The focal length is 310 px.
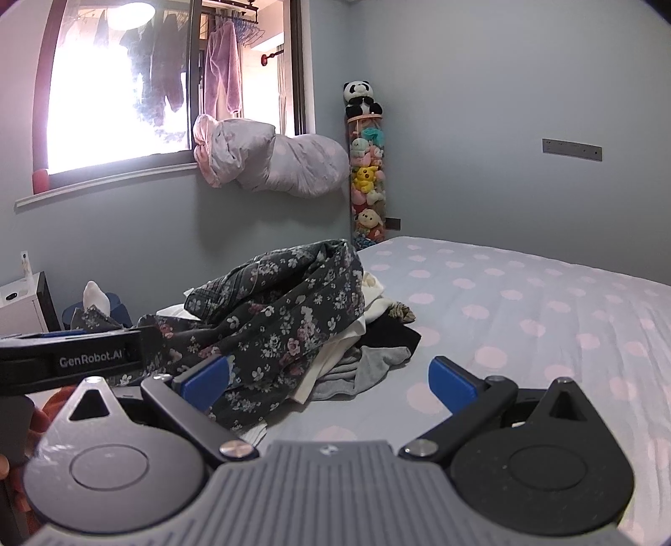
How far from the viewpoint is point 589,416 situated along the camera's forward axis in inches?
2.31

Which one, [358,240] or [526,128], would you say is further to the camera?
[358,240]

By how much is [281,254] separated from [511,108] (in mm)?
1811

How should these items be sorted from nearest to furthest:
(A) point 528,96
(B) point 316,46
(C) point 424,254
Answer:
(C) point 424,254 < (A) point 528,96 < (B) point 316,46

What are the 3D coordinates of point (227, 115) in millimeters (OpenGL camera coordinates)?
(-785, 1333, -2113)

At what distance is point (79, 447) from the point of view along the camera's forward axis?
46mm

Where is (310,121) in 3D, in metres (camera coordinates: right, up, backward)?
(-0.113, 1.052, -1.815)

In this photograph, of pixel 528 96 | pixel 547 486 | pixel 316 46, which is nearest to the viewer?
pixel 547 486

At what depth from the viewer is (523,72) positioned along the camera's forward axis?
1.304m

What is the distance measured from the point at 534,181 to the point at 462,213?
20.38 inches

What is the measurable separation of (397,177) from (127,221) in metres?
1.681

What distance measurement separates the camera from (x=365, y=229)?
215.2 centimetres

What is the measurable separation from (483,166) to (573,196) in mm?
592

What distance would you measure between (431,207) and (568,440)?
6.882 feet

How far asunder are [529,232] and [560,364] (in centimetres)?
141.5

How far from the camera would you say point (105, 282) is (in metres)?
1.121

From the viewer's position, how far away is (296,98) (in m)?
1.786

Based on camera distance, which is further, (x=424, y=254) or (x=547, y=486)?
(x=424, y=254)

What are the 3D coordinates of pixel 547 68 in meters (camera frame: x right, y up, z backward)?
(1.285, 1.298, -1.198)

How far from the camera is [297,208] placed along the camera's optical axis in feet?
6.016

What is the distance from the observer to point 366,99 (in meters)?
1.866

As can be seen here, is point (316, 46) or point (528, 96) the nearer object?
point (528, 96)

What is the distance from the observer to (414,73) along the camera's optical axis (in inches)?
67.66
